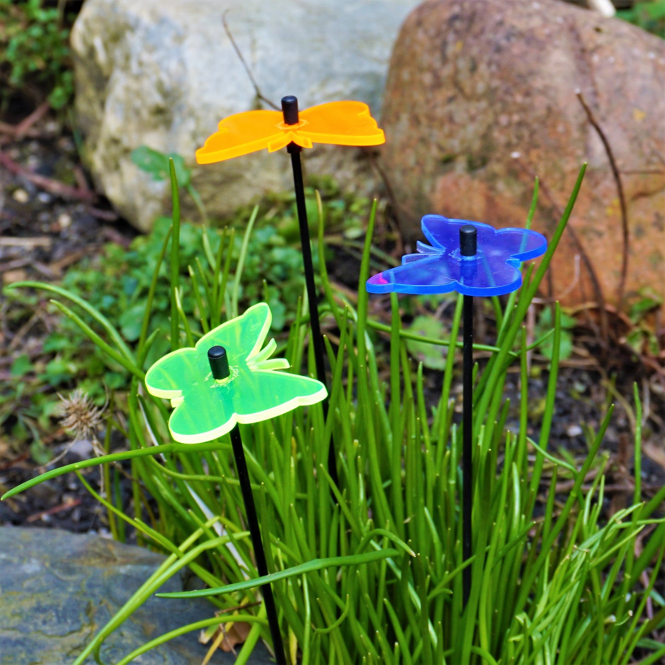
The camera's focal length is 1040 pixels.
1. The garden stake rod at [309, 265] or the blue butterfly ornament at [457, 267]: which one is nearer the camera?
The blue butterfly ornament is nearer.
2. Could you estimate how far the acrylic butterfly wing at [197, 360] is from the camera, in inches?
Its depth is about 16.7 in.
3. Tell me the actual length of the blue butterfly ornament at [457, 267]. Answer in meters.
About 0.072 m.
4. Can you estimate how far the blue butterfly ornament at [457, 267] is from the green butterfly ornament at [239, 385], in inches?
Best guess: 3.9 in.
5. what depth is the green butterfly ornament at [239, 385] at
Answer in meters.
It's about 0.410 m away.
